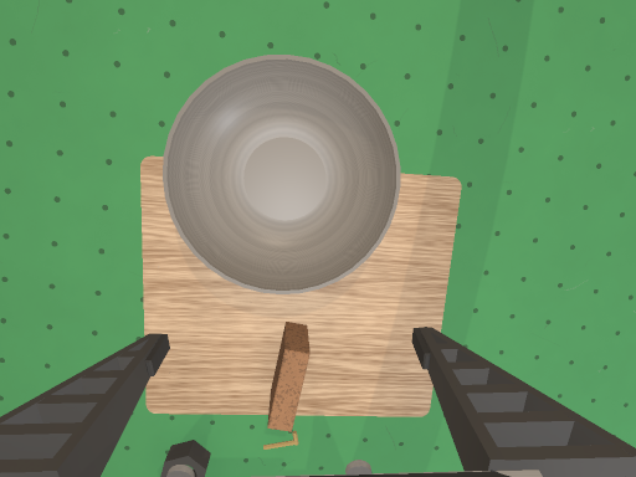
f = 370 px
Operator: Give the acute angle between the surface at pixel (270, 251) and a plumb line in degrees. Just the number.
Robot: 53
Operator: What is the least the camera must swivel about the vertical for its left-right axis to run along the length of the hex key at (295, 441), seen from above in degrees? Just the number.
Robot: 8
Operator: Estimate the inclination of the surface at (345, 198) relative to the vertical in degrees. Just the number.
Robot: 60
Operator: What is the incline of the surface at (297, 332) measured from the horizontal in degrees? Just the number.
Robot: 90
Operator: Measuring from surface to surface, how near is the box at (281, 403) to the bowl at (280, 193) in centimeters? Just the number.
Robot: 4
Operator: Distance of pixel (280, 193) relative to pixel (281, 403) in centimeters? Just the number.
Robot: 17
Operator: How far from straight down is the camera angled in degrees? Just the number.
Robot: 12
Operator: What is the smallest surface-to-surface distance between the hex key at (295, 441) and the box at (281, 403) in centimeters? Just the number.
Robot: 4
